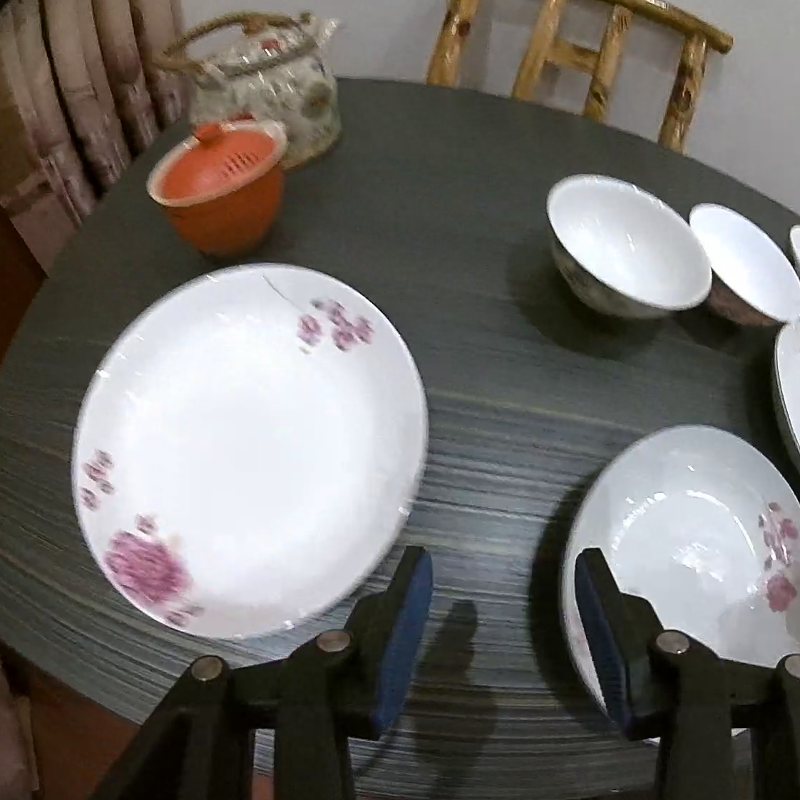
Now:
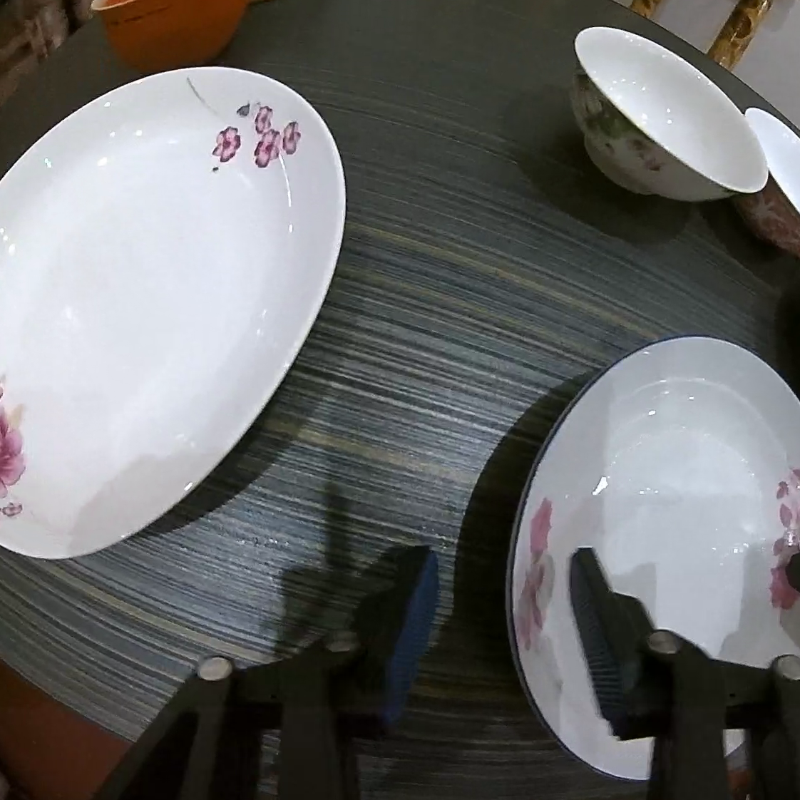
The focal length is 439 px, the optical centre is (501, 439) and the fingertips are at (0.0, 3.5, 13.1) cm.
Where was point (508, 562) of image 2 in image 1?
[559, 601]
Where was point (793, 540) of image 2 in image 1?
[777, 557]
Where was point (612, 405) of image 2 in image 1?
[619, 487]
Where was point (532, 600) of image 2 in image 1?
[579, 622]
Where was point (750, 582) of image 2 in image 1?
[747, 597]
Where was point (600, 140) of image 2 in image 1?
[579, 288]
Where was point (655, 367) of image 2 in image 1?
[647, 455]
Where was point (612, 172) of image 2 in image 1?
[595, 306]
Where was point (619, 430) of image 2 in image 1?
[626, 504]
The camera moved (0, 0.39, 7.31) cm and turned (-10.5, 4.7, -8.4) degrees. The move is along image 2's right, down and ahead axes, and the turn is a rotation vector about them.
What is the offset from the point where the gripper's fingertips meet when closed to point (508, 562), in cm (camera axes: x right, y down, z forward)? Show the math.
Match in image 1: (559, 601)
Lens distortion: too large to triangulate
Estimated depth ~ 11.0 cm
Right of the camera = (x - centre x) * depth / focal length = (508 - 501) * 11.0 / 439 = 0.2 cm
Down from the camera = (y - centre y) * depth / focal length = (562 - 439) * 11.0 / 439 = 3.1 cm
From the fingertips = (right, down, depth) - fingertips = (0.2, 3.1, 11.0) - (0.0, 3.5, 13.1) = (0.2, -0.4, -2.1) cm
If I closed now, would that point be between the fingertips? yes
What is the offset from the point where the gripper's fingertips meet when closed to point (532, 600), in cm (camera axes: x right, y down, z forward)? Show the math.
Match in image 1: (579, 622)
Lens distortion: too large to triangulate
Estimated depth ~ 12.0 cm
Right of the camera ~ 0.9 cm
Down from the camera ~ 4.6 cm
From the fingertips = (right, down, depth) - fingertips = (0.9, 4.6, 12.0) - (0.0, 3.5, 13.1) = (0.9, 1.1, -1.1) cm
If I closed now, would that point be between the fingertips? yes
